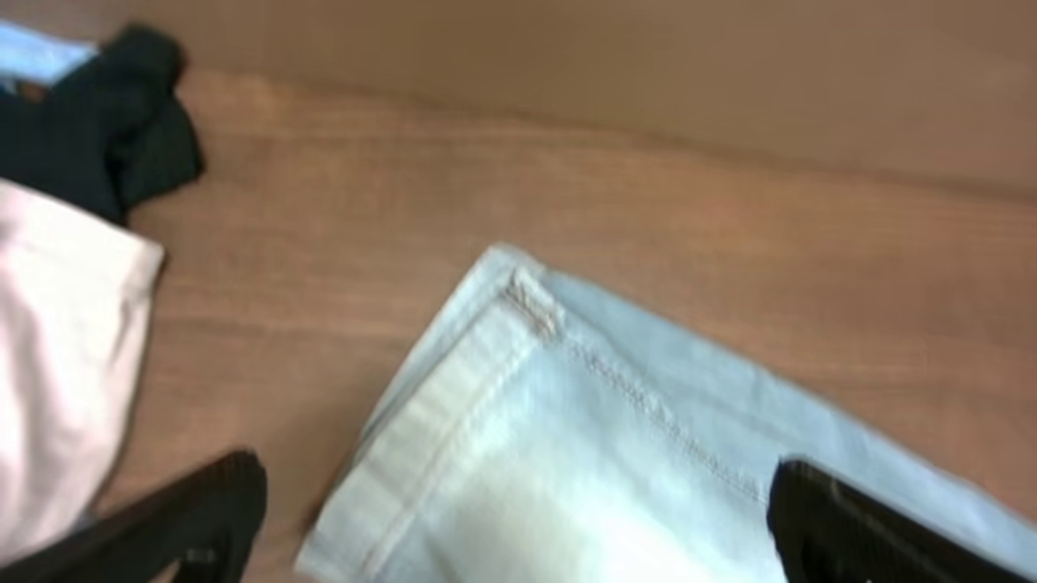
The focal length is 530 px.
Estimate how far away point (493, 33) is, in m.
0.286
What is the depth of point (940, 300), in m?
0.369
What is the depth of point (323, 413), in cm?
28.0
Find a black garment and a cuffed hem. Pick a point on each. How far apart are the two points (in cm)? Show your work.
Black garment: at (114, 120), depth ≈ 28.8 cm
Cuffed hem: at (426, 428), depth ≈ 28.6 cm
Offset across the image ≈ 24.2 cm
Depth offset = 28.8 − 28.6 = 0.2 cm
Total distance = √(offset across the image² + depth offset²) = √(24.2² + 0.2²) = 24.2 cm
